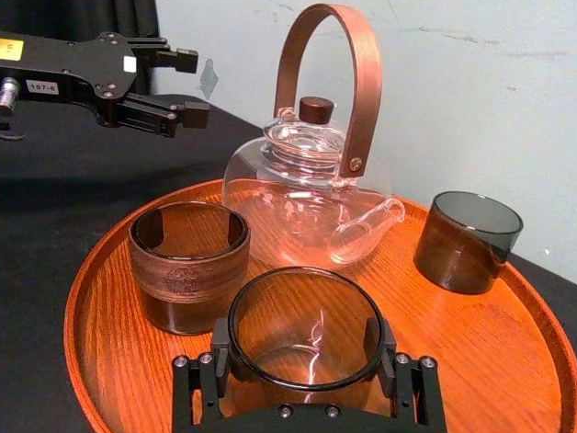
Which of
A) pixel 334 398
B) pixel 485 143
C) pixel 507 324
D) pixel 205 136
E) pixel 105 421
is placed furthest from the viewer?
pixel 205 136

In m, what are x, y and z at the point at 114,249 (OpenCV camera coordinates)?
(-0.137, 0.026, 0.283)

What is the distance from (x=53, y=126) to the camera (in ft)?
1.76

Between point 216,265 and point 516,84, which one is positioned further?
point 516,84

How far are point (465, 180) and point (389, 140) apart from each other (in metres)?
0.10

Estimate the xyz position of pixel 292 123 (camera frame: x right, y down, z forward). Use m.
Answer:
(0.003, -0.074, 0.290)

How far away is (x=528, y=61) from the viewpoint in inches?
12.48

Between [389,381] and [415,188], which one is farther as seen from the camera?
[415,188]

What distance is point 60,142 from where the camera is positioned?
1.593 ft

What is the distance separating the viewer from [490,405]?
0.657ft

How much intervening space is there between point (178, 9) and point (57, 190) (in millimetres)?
565

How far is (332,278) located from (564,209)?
0.27m

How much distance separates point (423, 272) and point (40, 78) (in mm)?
318

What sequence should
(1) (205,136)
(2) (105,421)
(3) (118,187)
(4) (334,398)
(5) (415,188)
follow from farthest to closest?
(1) (205,136), (5) (415,188), (3) (118,187), (2) (105,421), (4) (334,398)

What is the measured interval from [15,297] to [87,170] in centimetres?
21.6

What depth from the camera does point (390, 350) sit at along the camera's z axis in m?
0.16

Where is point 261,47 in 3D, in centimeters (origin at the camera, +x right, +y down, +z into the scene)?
(-4.4, -27.4, 58.7)

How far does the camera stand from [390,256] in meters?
0.32

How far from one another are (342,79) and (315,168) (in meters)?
0.27

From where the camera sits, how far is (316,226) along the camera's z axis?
10.24 inches

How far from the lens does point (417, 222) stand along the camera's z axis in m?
0.37

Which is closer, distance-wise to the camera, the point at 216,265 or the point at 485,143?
the point at 216,265

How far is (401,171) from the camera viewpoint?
44.2 cm
